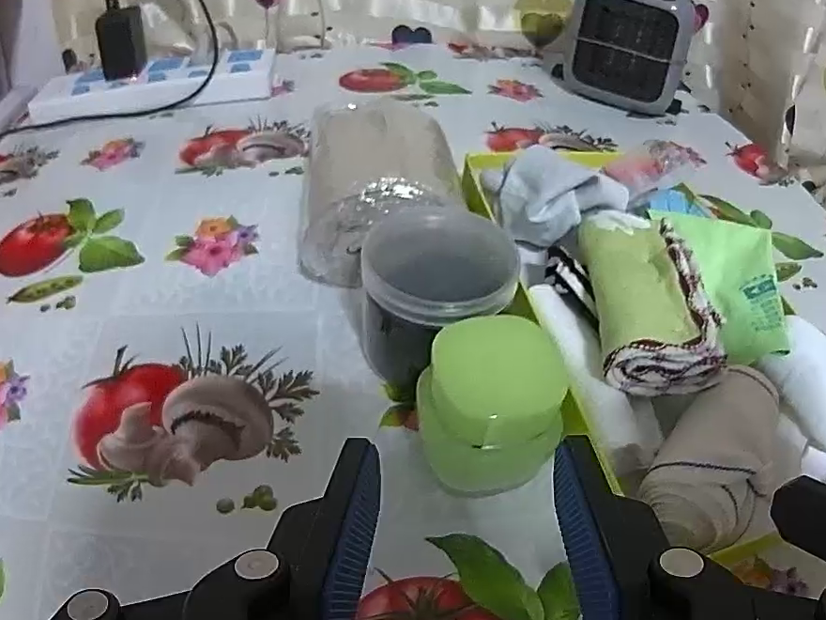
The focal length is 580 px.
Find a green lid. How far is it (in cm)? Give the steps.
Location: (497, 371)
Edges: (432, 387), (566, 372)
Size in pixels = sqrt((566 - 432)**2 + (387 - 372)**2) = 135 px
True size ~ 4.9 cm
Distance from the camera = focal length * true size / size in pixels = 580 * 4.9 / 135 = 21.1 cm
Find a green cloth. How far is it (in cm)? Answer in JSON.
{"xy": [732, 253], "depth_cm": 30.2}
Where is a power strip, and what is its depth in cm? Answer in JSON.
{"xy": [241, 79], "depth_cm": 47.5}
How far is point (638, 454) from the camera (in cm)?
21.6
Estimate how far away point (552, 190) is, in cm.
30.4
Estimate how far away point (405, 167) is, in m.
0.288
